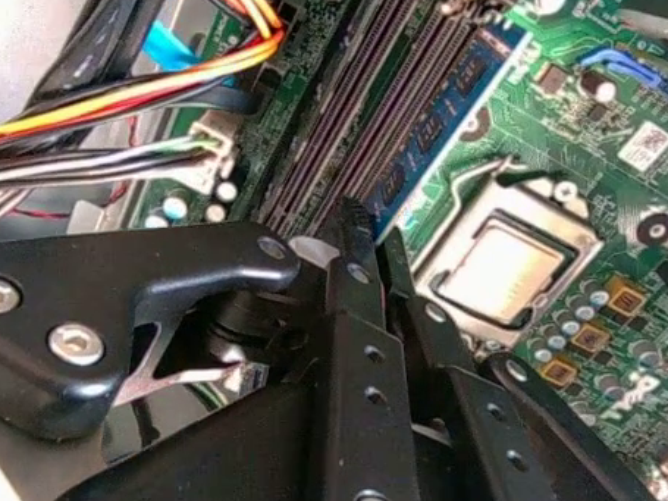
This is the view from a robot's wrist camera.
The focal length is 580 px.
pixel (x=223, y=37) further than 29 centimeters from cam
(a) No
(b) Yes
(a) No
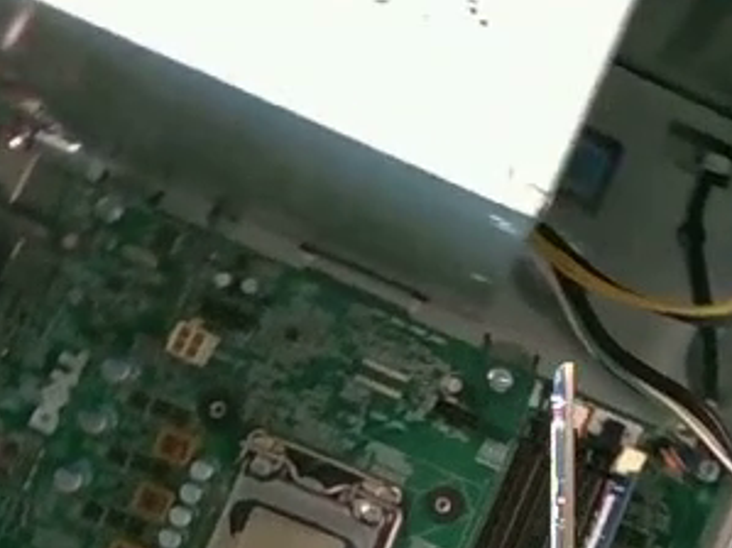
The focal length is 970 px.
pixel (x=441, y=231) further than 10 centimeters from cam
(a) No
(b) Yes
(b) Yes
